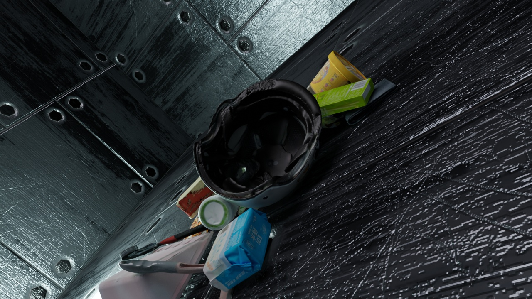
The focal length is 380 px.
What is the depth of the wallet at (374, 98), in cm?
79.9
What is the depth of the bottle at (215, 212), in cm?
83.9
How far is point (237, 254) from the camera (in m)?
0.611
